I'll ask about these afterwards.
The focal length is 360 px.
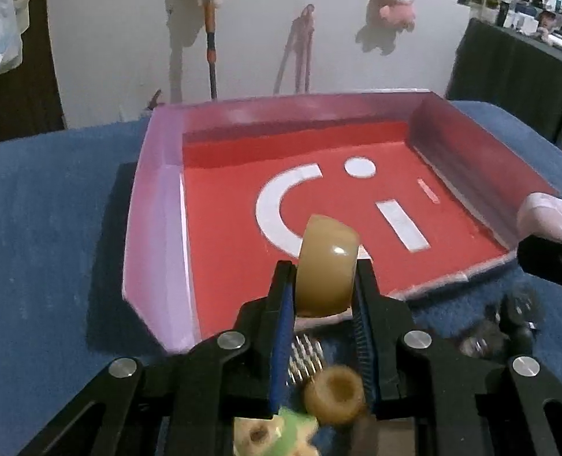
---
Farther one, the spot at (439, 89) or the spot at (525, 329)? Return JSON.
{"result": "spot at (439, 89)"}
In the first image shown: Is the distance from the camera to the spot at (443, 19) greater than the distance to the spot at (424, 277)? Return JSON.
{"result": true}
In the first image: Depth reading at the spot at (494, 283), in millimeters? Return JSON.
{"result_mm": 252}
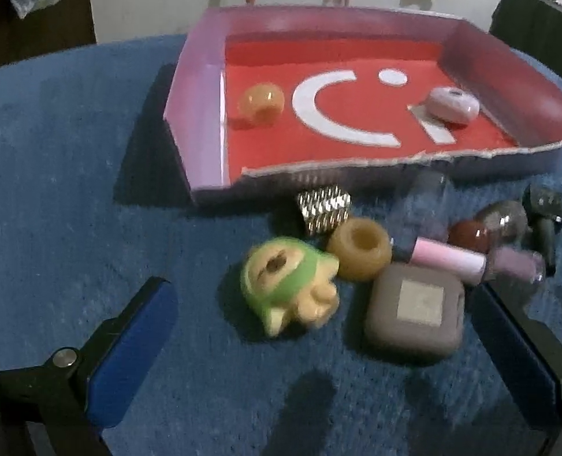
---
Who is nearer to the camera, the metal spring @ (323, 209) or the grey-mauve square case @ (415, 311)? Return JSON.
{"result": "grey-mauve square case"}
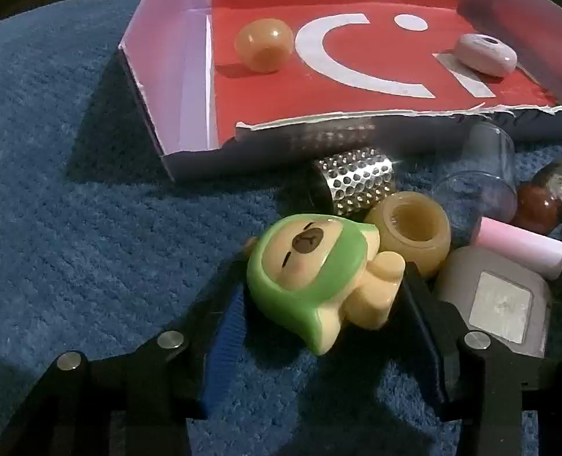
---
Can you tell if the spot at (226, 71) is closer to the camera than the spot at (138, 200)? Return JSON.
{"result": false}
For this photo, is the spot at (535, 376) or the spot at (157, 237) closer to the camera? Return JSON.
{"result": "spot at (535, 376)"}
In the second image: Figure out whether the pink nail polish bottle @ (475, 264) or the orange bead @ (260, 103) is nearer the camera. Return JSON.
{"result": "pink nail polish bottle"}
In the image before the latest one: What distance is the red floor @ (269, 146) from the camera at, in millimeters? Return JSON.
{"result_mm": 265}
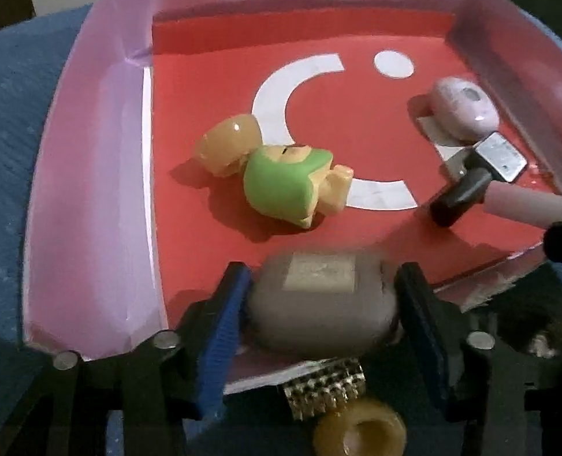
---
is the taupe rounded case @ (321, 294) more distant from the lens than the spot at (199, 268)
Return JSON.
{"result": false}
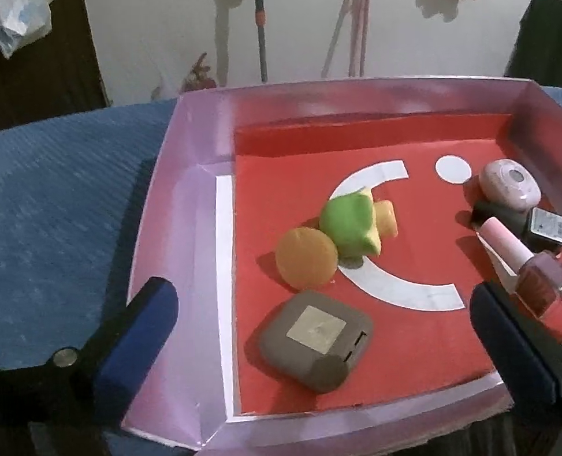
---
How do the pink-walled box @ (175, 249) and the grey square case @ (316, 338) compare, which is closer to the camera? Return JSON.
{"result": "grey square case"}
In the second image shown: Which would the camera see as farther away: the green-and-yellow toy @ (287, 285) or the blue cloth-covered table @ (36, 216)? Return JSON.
{"result": "blue cloth-covered table"}
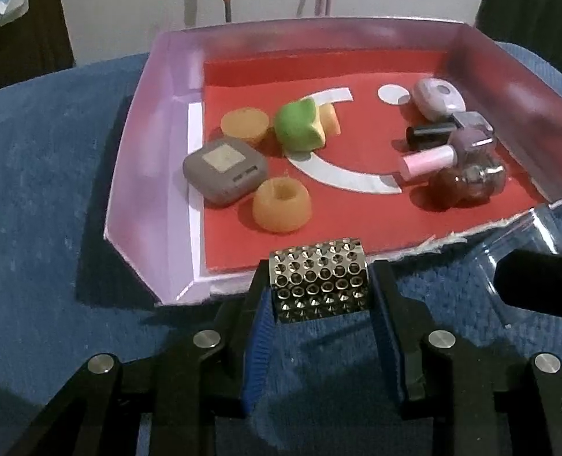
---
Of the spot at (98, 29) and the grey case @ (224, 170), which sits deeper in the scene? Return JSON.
{"result": "spot at (98, 29)"}
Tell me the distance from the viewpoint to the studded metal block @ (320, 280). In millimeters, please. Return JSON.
{"result_mm": 107}
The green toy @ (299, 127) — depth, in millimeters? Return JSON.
{"result_mm": 245}
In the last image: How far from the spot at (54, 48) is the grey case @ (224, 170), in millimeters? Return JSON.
{"result_mm": 1328}
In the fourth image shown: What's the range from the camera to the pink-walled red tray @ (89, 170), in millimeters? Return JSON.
{"result_mm": 144}
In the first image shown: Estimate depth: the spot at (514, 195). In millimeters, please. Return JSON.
{"result_mm": 280}
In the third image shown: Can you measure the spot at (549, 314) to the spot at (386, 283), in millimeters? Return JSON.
{"result_mm": 71}
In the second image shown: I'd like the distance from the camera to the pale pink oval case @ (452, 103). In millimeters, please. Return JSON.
{"result_mm": 277}
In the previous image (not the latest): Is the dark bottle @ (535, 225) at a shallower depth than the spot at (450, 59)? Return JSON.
{"result": true}
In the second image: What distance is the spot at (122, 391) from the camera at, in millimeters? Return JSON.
{"result_mm": 77}
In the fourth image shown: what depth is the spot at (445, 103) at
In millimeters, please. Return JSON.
{"result_mm": 203}
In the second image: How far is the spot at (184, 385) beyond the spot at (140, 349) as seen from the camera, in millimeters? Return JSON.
{"result_mm": 63}
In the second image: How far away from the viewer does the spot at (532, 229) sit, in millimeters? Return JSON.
{"result_mm": 203}
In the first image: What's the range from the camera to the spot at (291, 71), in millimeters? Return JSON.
{"result_mm": 1377}
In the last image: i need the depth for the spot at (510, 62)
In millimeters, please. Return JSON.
{"result_mm": 255}
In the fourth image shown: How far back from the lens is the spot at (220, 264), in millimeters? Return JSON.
{"result_mm": 162}
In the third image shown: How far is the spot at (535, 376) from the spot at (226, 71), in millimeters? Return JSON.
{"result_mm": 223}
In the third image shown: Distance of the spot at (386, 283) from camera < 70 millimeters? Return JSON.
{"result": false}
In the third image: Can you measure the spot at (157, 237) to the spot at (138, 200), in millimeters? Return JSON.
{"result_mm": 23}
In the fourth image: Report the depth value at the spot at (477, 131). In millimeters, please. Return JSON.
{"result_mm": 192}
